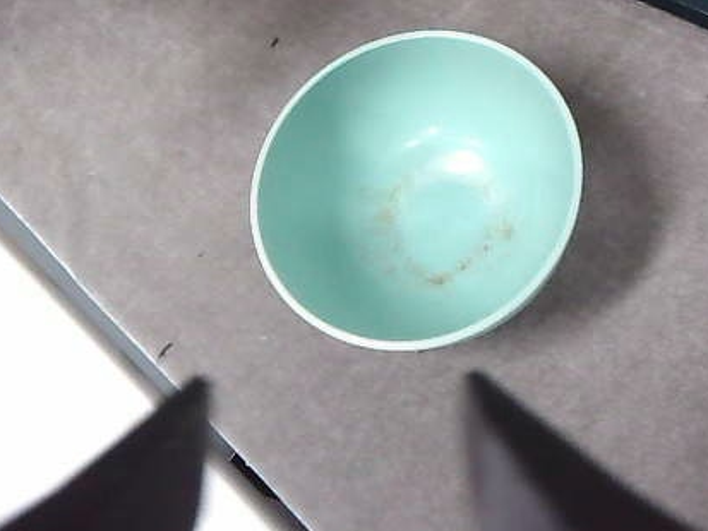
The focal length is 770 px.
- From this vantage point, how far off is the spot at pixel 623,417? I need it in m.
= 0.278
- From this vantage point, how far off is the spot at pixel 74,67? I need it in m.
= 0.416
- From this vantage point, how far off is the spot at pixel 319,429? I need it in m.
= 0.314
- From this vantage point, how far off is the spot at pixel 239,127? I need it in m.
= 0.368
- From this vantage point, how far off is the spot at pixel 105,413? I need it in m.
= 0.350
